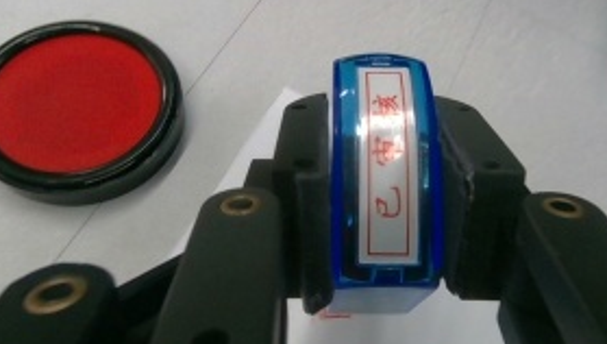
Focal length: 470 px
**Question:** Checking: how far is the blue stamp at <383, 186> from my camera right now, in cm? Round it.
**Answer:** around 10cm

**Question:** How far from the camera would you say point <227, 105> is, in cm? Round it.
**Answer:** around 19cm

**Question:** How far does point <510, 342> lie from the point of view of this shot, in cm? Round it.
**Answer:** around 8cm

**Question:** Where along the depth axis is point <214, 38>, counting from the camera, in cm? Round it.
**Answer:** around 20cm

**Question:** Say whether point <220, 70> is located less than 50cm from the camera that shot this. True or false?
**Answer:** true

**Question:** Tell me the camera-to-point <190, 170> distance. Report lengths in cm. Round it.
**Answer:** around 17cm

